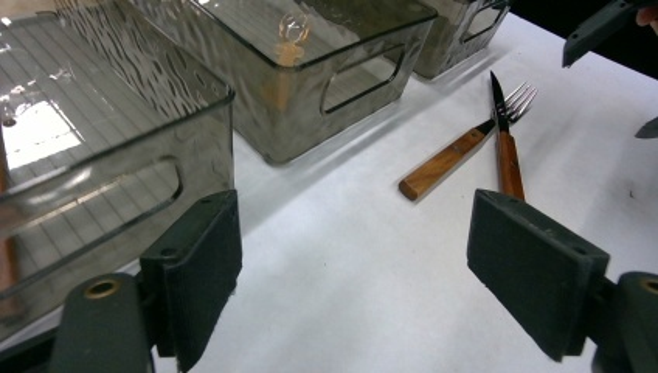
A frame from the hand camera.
distance from camera to the knife @ (441, 163) (mm): 246
point (581, 249) camera range (mm): 67
closest between point (553, 100) and point (568, 296): point (568, 296)
viewer distance to point (76, 47) (mm): 265
point (376, 237) distance to camera (mm): 208
distance from point (613, 123) to the knife @ (441, 163) (mm): 245
